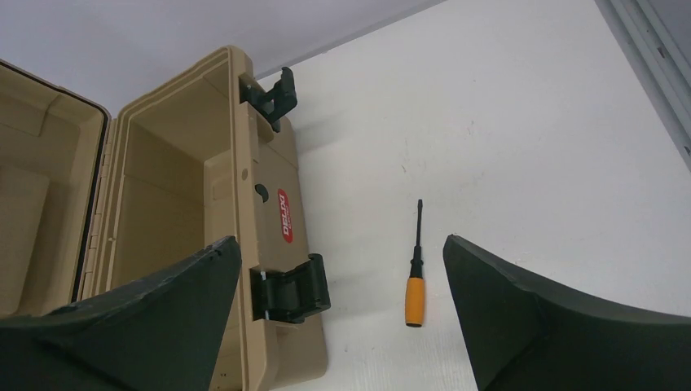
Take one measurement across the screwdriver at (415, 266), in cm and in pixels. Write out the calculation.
True size ≈ 15.9 cm
Edge pixels: (414, 327), (418, 200)
Size in pixels = √((418 − 414)² + (327 − 200)²) = 127 px
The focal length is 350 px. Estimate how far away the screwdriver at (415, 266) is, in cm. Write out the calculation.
Depth = focal length × true size / size in pixels = 350 × 15.9 / 127 = 43.8 cm
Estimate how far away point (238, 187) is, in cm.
37.2
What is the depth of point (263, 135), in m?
0.467
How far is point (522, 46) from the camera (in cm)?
48.5
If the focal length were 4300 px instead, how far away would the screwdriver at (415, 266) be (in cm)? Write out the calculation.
Depth = focal length × true size / size in pixels = 4300 × 15.9 / 127 = 538.3 cm
